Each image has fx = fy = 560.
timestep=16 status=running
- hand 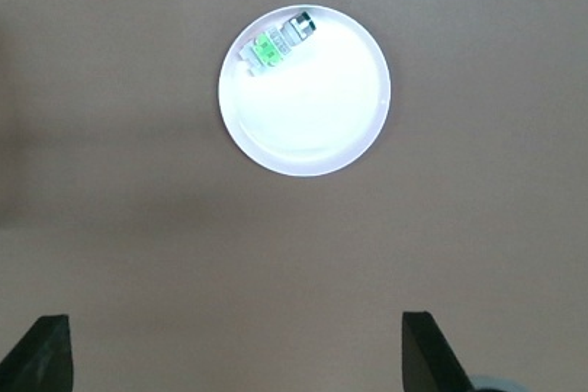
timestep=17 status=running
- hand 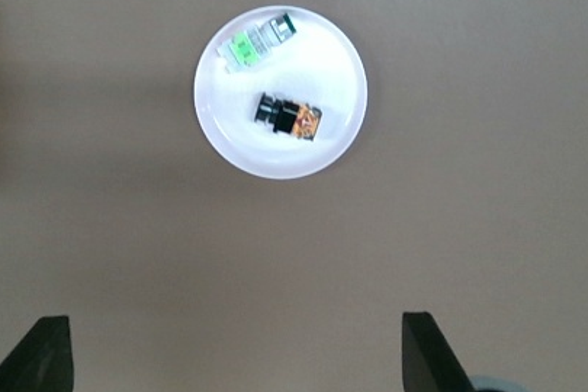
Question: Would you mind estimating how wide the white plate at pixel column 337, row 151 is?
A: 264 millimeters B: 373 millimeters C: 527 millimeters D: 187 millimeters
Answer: D: 187 millimeters

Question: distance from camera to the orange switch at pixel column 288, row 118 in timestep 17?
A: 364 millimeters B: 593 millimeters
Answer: B: 593 millimeters

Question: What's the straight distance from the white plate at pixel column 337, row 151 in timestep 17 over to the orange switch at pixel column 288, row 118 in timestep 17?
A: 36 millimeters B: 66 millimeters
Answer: B: 66 millimeters

